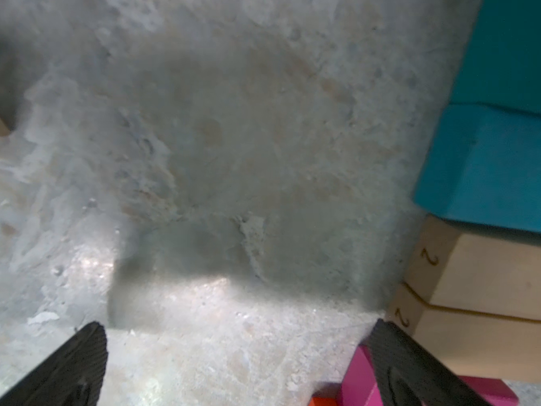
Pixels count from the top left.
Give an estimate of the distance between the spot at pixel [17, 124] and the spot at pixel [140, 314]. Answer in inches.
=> Approximately 3 in
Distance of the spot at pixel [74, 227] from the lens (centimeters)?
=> Approximately 8 cm
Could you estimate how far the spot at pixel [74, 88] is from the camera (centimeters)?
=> Approximately 7 cm
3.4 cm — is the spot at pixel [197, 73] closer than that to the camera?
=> Nope
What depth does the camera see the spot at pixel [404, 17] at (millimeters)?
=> Approximately 85 mm
